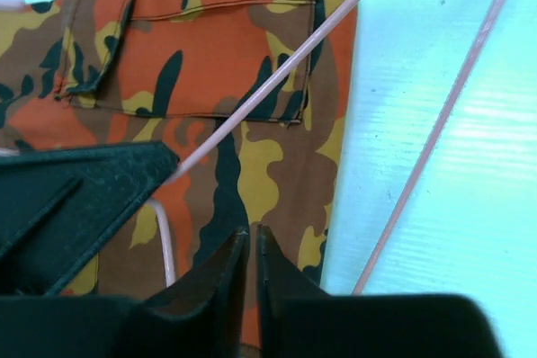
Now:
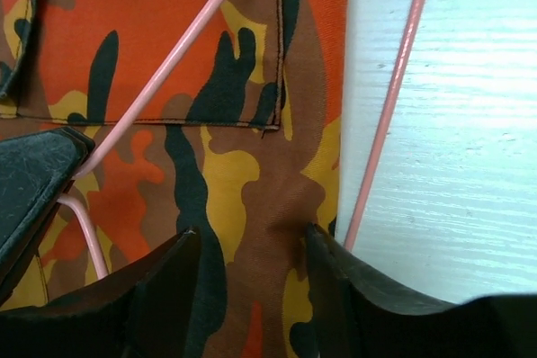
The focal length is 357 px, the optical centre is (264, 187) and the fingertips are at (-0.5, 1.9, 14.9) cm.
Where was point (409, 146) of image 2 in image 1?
[391, 144]
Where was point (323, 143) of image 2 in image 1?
[333, 131]
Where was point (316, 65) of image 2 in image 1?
[332, 80]
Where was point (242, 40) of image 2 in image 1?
[280, 61]
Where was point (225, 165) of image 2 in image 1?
[256, 150]
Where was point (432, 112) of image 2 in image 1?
[407, 123]
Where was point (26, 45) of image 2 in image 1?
[113, 55]
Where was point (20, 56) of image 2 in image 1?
[107, 62]
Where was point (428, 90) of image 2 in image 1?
[405, 108]
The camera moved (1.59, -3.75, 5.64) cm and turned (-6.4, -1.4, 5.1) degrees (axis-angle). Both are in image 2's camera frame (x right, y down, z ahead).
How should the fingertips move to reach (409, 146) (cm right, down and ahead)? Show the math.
Match in image 1: (391, 144)
Lens distortion: small
Without the rotation = (391, 144) rotated by (6.4, 1.4, -5.1) degrees = (398, 90)
Shift in y = 90 − 146 = -56 px
Pixels from centre = 90 − 187 = -97 px
Depth = (focal length × move down − pixels from centre × move ahead) ÷ shift = (357 × (-3.75) − (-97) × 5.64) ÷ (-56) = (-1338.75 − (-547.08)) ÷ (-56) = -791.67 ÷ (-56) = 14.1 cm
Right of the camera = (x − centre x) × depth ÷ focal length = (409 − 264) × 14.1 ÷ 357 = 5.7 cm
Down from the camera = (y − centre y) × depth ÷ focal length = (146 − 187) × 14.1 ÷ 357 = -1.6 cm
From the fingertips = (right, down, depth) − fingertips = (5.7, -1.6, 14.1) − (-0.5, 1.9, 14.9) = (6.2, -3.5, -0.8) cm
Between the fingers? no
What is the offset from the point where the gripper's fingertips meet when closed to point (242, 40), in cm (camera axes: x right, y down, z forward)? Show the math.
Match in image 1: (280, 61)
Lens distortion: small
Without the rotation = (280, 61) rotated by (6.4, 1.4, -5.1) degrees = (276, 13)
Shift in x = 276 − 242 = 34 px
Pixels from centre = 276 − 264 = 12 px
Depth = (focal length × move right − pixels from centre × move ahead) ÷ shift = (357 × 1.59 − 12 × 5.64) ÷ 34 = (567.63 − 67.68) ÷ 34 = 499.95 ÷ 34 = 14.7 cm
Right of the camera = (x − centre x) × depth ÷ focal length = (242 − 264) × 14.7 ÷ 357 = -0.9 cm
Down from the camera = (y − centre y) × depth ÷ focal length = (40 − 187) × 14.7 ÷ 357 = -6.1 cm
From the fingertips = (right, down, depth) − fingertips = (-0.9, -6.1, 14.7) − (-0.5, 1.9, 14.9) = (-0.4, -8.0, -0.2) cm
Between the fingers? no
